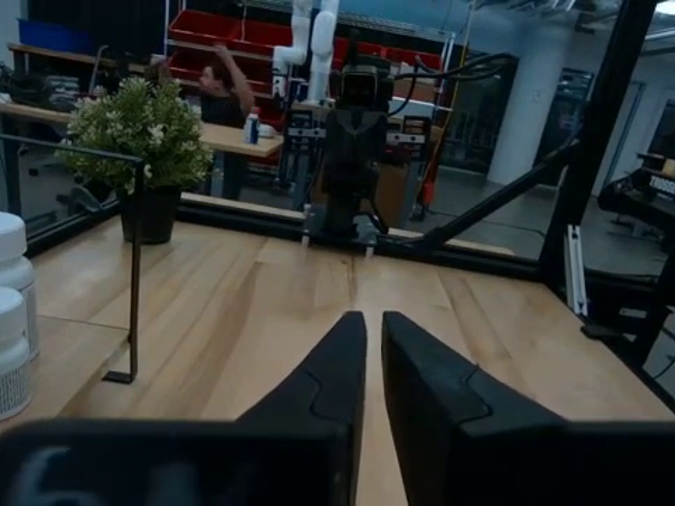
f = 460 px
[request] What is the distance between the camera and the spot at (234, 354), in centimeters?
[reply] 42.8cm
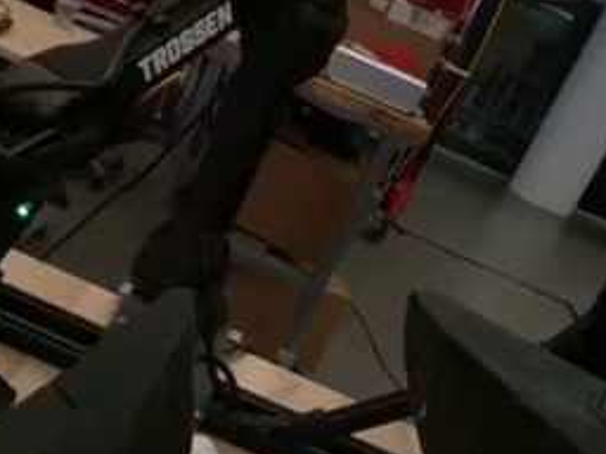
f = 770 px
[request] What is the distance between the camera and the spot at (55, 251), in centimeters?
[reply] 280.2cm
